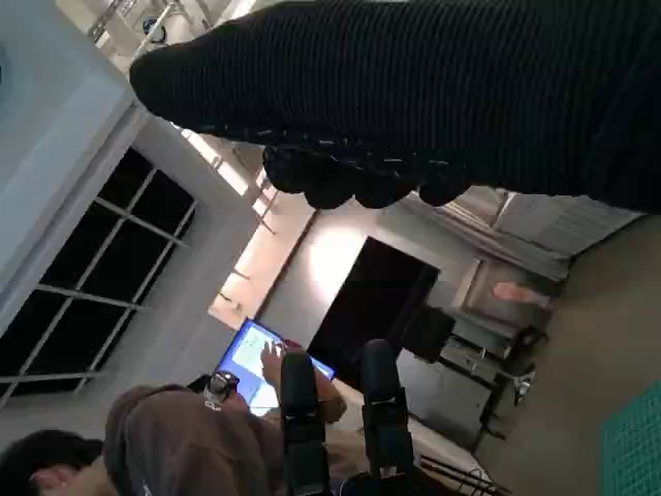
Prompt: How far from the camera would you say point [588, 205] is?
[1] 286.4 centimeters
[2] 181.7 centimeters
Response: 1

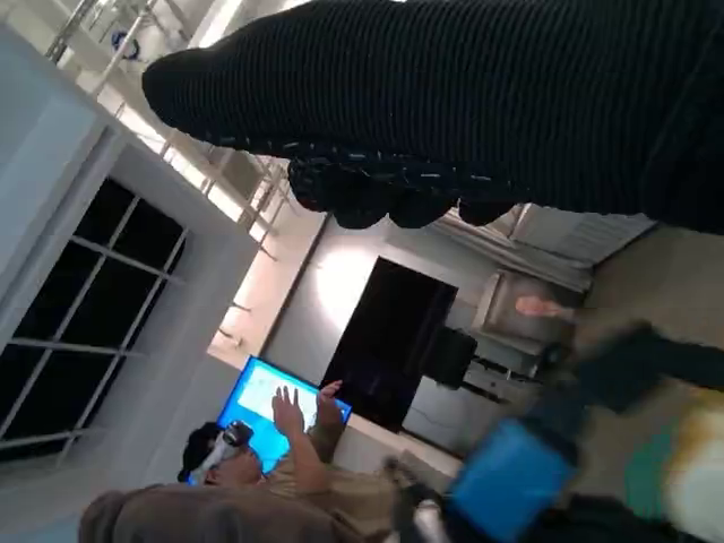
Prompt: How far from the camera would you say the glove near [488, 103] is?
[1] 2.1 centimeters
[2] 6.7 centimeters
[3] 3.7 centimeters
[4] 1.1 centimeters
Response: 2

